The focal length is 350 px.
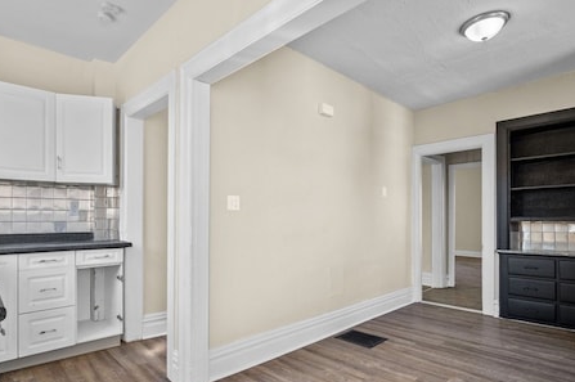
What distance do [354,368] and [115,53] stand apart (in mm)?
3452

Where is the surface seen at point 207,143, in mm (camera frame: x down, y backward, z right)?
(-317, -2326, -548)

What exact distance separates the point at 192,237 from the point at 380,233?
2.64 meters

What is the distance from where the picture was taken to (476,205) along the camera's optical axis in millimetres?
9797

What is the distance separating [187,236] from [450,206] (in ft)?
17.1

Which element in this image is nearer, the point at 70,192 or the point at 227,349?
the point at 227,349

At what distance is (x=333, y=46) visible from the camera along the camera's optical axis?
3199 mm

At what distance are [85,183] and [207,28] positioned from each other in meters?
1.76

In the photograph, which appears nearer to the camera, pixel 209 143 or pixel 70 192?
pixel 209 143

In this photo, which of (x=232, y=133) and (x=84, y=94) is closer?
(x=232, y=133)

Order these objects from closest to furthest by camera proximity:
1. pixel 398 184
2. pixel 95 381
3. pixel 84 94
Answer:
pixel 95 381 < pixel 84 94 < pixel 398 184

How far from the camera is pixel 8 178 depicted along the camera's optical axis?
101 inches

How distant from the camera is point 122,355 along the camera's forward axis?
265 cm

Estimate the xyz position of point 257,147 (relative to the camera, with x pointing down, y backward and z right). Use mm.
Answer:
(-342, -2784, -250)

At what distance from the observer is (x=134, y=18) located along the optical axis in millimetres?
2721

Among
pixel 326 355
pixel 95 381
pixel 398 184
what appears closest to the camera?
pixel 95 381

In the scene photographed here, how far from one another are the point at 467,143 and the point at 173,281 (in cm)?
391

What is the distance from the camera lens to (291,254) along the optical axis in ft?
9.89

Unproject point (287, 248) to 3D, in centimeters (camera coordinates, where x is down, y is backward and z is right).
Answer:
(50, -298, -1)

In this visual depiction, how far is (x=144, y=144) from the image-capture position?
3230 millimetres

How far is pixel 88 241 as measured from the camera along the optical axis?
3073mm

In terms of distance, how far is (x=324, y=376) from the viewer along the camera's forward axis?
8.02 ft

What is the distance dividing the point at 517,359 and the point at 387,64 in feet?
9.18
